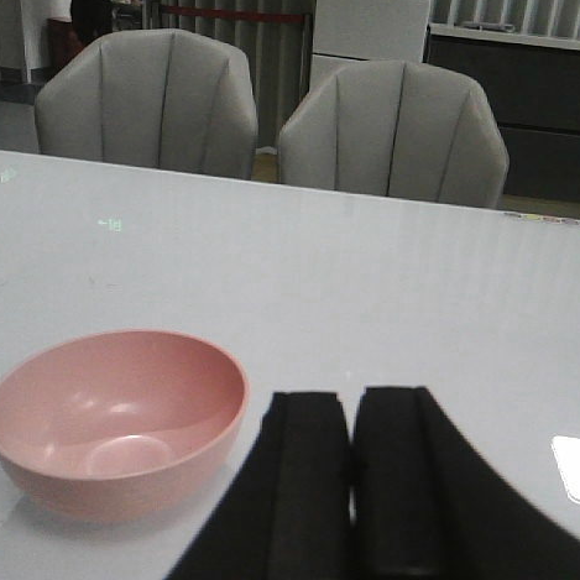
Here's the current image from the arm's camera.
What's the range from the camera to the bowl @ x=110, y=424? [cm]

Roughly 38.0 cm.

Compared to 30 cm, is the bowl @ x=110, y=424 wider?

No.

